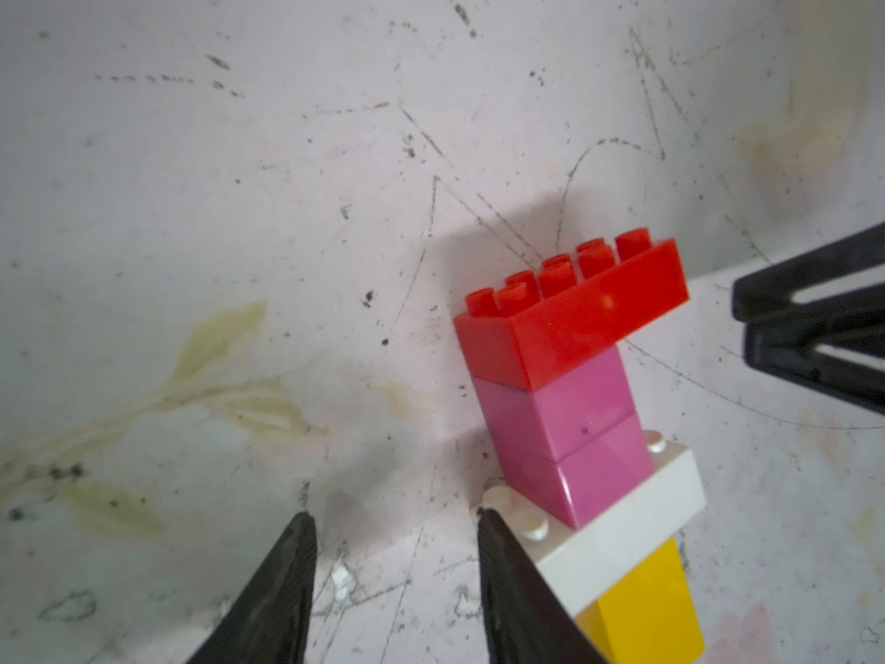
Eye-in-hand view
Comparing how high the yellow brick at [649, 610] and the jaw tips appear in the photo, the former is lower.
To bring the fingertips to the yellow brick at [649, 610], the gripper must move 2.9in right, 1.2in down and 0.0in back.
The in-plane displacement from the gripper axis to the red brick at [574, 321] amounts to 1.9in right and 1.7in up.
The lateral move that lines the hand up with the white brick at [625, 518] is 2.5in right.
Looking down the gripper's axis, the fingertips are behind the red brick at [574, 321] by 1.1in.
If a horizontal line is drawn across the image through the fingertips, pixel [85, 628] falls below it.
